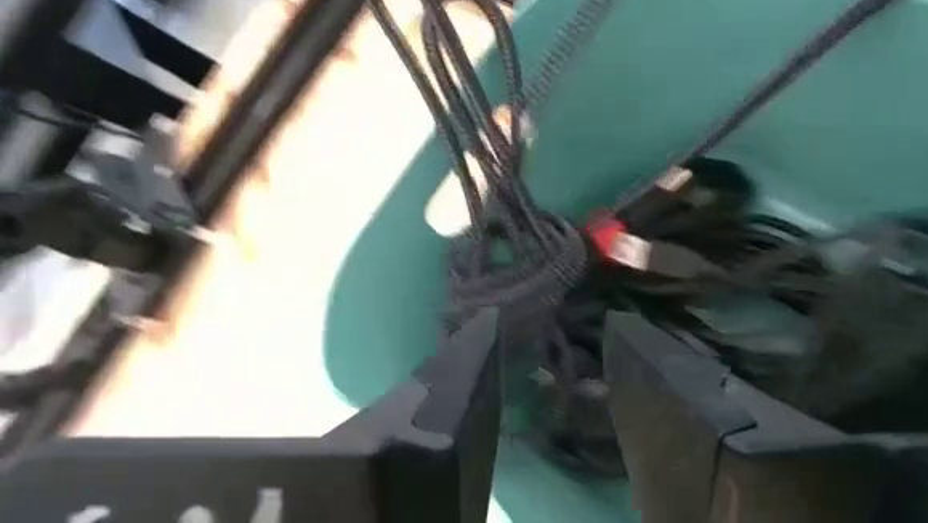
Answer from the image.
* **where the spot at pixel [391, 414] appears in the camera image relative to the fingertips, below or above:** below
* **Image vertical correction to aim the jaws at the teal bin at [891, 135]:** up
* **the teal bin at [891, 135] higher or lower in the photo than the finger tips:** higher
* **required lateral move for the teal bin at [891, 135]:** right
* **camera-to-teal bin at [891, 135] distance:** 6.5 inches
